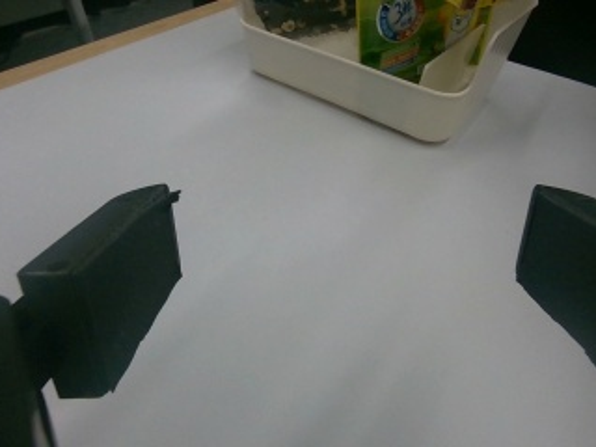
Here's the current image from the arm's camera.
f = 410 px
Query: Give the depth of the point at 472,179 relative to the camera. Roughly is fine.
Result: Depth: 30 centimeters.
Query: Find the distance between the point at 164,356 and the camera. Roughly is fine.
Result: 20 centimeters, roughly.
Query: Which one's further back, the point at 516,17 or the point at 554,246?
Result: The farther one is the point at 516,17.
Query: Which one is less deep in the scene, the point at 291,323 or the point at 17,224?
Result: The point at 291,323 sits closer.
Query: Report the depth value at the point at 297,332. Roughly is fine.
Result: That's 21 centimeters.
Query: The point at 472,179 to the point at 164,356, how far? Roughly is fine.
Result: approx 25 centimeters
